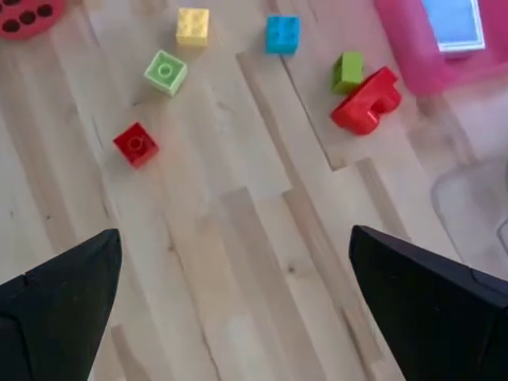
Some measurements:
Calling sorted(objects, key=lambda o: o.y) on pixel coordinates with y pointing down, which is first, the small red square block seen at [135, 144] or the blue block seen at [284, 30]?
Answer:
the blue block
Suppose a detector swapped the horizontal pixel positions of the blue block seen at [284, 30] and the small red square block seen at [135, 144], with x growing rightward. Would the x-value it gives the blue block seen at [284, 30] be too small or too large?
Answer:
too small
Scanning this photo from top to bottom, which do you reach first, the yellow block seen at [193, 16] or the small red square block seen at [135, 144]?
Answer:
the yellow block
